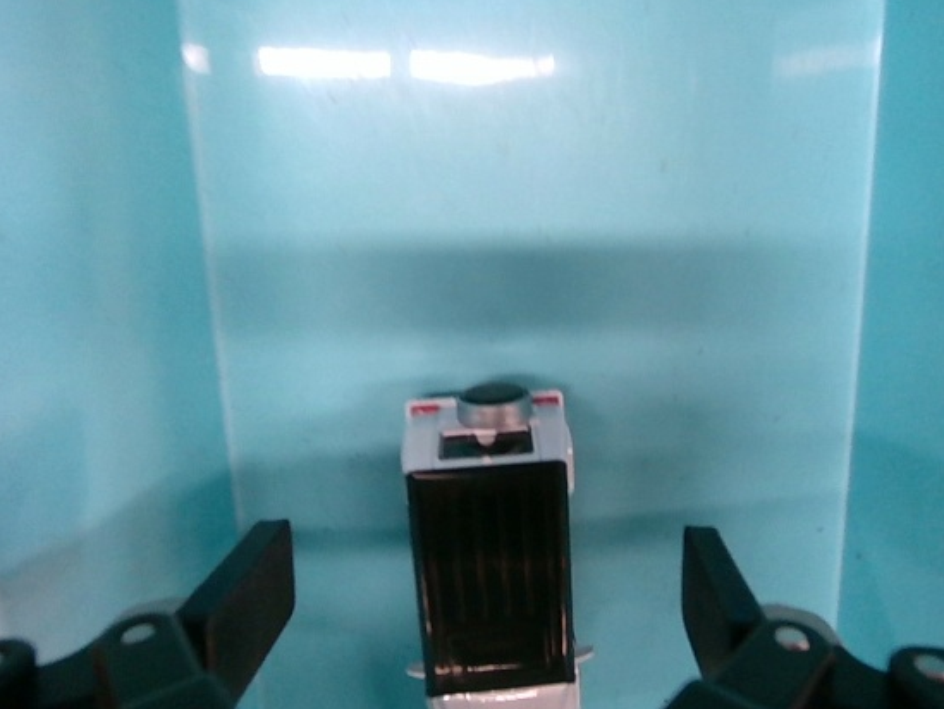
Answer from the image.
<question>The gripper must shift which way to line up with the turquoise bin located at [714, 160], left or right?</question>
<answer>right</answer>
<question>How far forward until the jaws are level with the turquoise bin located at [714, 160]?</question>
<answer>6.7 centimeters</answer>
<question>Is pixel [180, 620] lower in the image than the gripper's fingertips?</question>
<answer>yes</answer>
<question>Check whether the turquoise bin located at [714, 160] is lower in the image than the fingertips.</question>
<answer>no</answer>
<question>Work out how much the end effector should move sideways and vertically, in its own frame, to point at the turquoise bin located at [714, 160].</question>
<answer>7.0 centimeters to the right / 9.9 centimeters up</answer>
